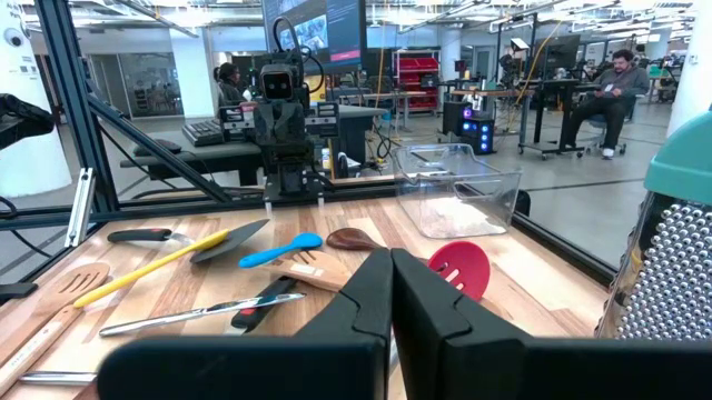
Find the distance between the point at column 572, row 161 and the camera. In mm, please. 4551 mm.
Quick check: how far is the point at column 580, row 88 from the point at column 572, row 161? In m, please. 0.994 m.
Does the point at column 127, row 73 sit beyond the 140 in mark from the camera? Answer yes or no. Yes.
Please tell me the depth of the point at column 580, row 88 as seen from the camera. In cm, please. 467.3 cm.
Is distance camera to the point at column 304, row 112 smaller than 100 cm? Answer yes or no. Yes.
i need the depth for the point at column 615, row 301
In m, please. 0.207 m.
